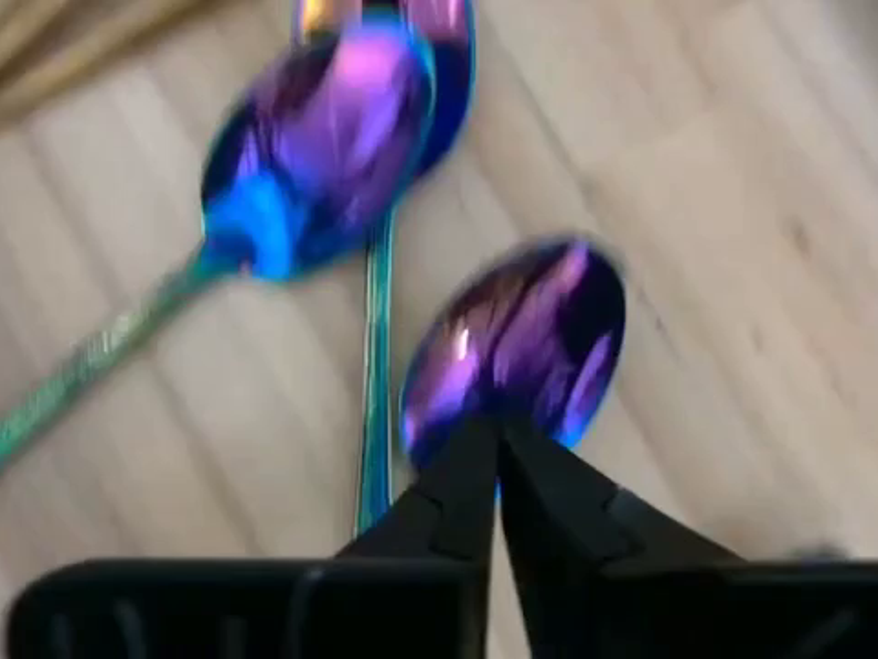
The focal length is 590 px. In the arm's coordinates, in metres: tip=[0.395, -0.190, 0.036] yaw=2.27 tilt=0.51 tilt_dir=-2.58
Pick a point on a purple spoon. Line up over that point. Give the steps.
Purple spoon: at (524, 339)
Where the gripper would land: (478, 429)
Error right in the picture ≈ 0.007 m
Error up in the picture ≈ 0.019 m
Picture right, in the arm's axes = (cos(yaw), sin(yaw)) = (cos(2.27), sin(2.27)) = (-0.644, 0.765)
Picture up, in the arm's axes = (-sin(yaw), cos(yaw)) = (-0.765, -0.644)
Move = error right · picture right + error up · picture up = 0.007 · (-0.644, 0.765) + 0.019 · (-0.765, -0.644) = (-0.019, -0.007) m
Goal = tip + move = (0.395, -0.190) + (-0.019, -0.007) = (0.376, -0.197) m
Length of the move = √((-0.019)² + (-0.007)²) = 0.02025 m
Already lined up (within 0.02 m)? 0.02025 ≥ 0.02, so no
